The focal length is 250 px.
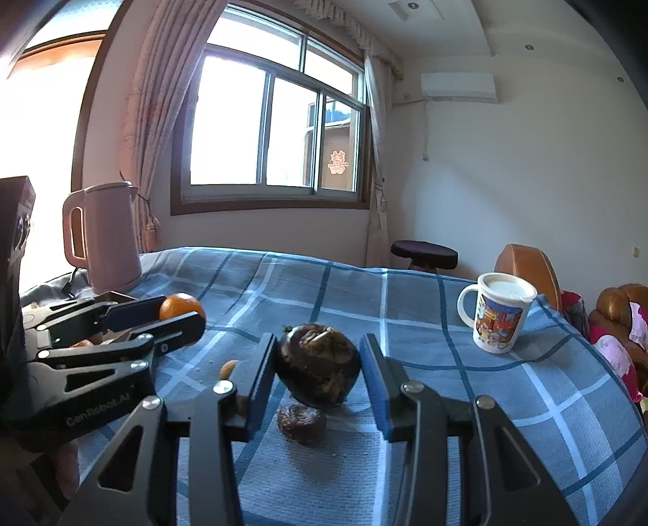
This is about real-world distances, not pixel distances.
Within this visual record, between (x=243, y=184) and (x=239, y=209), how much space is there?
0.18 m

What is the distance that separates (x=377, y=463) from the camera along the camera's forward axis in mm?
143

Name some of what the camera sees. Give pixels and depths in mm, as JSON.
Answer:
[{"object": "shrivelled dark fruit", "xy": [301, 423], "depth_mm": 163}]

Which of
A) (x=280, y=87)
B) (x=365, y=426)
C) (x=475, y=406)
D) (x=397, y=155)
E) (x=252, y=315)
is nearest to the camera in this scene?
(x=475, y=406)

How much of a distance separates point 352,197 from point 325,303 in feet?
6.77

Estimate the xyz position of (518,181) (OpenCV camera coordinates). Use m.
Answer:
(1.836, -0.873, 1.563)

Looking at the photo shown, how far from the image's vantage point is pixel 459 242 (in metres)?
2.13

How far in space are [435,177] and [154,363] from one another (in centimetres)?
262.5

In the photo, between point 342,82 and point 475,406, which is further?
point 342,82

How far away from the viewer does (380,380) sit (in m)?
0.08

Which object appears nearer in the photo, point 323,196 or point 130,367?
point 130,367

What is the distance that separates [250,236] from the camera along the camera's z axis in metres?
1.50

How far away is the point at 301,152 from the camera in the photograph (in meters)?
1.76

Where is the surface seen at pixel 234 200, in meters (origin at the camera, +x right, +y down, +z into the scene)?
(-0.473, -0.448, 1.340)

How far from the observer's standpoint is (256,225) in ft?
4.95

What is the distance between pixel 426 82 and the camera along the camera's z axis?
174.0 cm

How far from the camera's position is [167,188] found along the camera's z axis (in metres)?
1.02

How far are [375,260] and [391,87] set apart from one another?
194.8 centimetres
